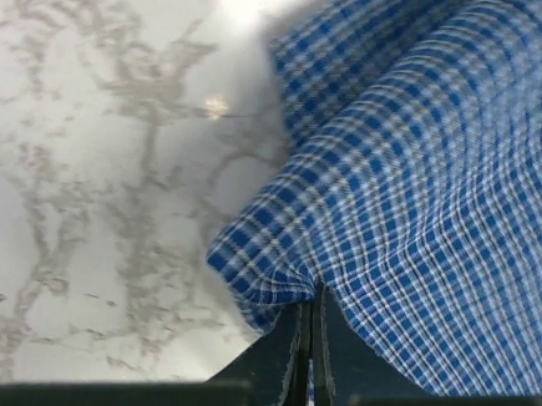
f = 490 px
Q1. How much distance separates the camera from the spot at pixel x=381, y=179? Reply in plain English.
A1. Somewhere near 5.7 in.

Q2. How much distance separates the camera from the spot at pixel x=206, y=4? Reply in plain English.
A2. Somewhere near 5.9 in.

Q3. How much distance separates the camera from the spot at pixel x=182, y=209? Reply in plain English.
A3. Somewhere near 6.2 in.

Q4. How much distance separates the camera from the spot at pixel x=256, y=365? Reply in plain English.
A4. Somewhere near 3.4 in.

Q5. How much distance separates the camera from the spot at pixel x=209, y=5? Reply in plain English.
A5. Somewhere near 5.9 in.

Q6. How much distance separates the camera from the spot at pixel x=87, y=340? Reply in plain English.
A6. Somewhere near 6.0 in.

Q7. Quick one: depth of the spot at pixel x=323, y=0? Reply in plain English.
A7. 6.5 in or so.

